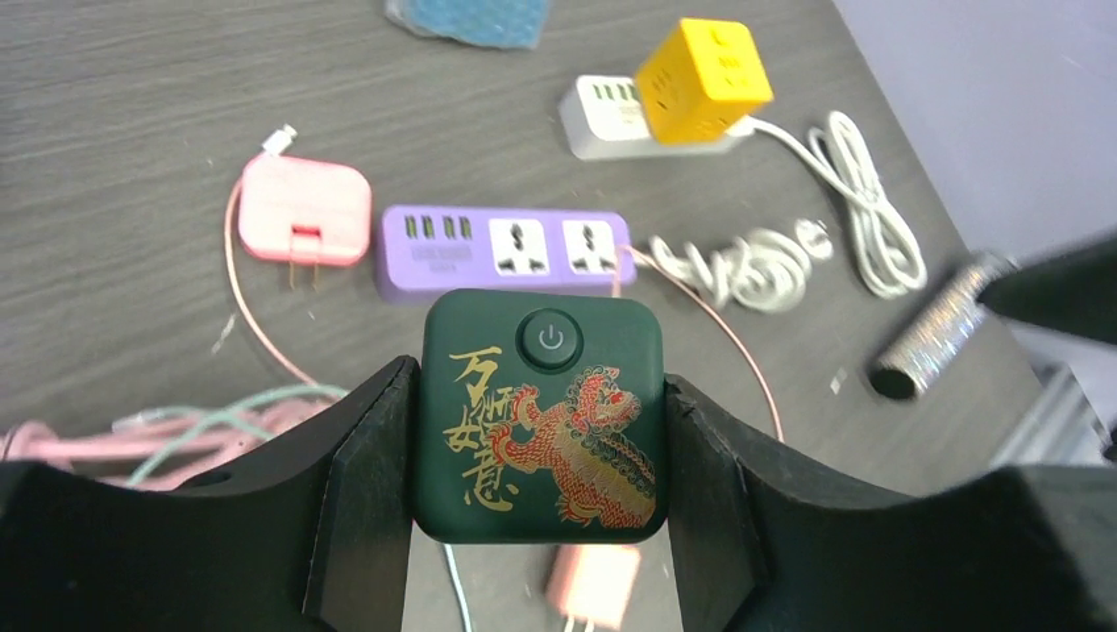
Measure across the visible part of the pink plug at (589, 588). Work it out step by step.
True span ≈ 4.7 cm
Opposite edges: (548, 588), (631, 588)
Span in the image = 631 - 548 = 83 px
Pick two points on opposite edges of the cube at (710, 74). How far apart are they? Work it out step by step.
True span ≈ 8.3 cm
Opposite edges: (642, 100), (759, 57)
Span in the image = sqrt((759 - 642)^2 + (100 - 57)^2) = 125 px
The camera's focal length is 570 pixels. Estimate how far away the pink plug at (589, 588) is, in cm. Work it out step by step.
Depth = focal length * true span / span in the image = 570 * 4.7 / 83 = 32.3 cm
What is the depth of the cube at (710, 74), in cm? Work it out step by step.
Depth = focal length * true span / span in the image = 570 * 8.3 / 125 = 37.8 cm
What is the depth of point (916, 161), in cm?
61.9
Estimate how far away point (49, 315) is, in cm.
26.1
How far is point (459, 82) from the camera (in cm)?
38.9
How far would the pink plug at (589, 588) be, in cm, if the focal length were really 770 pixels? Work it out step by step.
Depth = focal length * true span / span in the image = 770 * 4.7 / 83 = 43.6 cm
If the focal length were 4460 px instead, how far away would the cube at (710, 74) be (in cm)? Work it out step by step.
Depth = focal length * true span / span in the image = 4460 * 8.3 / 125 = 296.1 cm
